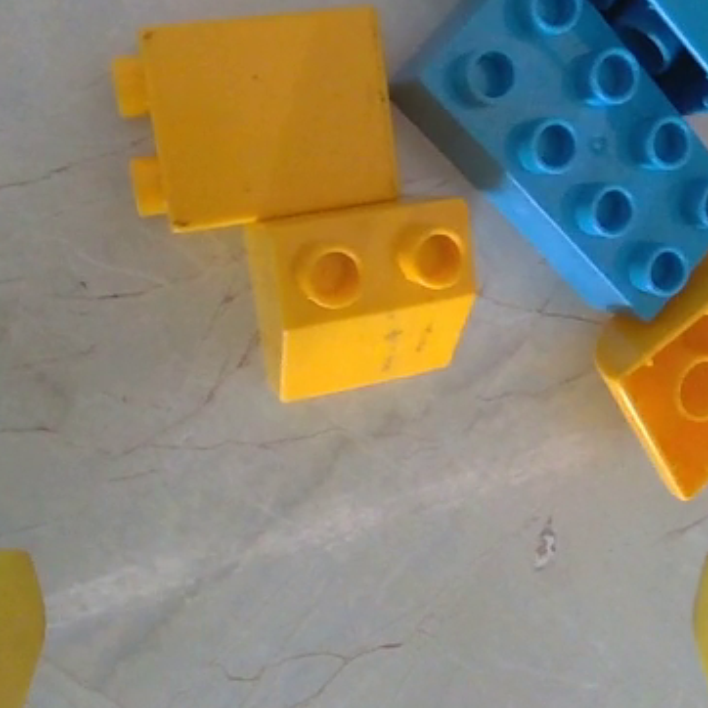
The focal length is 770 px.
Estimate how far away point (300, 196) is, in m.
0.124
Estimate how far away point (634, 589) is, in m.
0.176
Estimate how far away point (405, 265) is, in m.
0.115
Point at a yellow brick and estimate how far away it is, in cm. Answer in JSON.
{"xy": [358, 298], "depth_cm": 11.6}
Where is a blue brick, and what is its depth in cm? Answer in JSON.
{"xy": [589, 122], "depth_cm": 13.3}
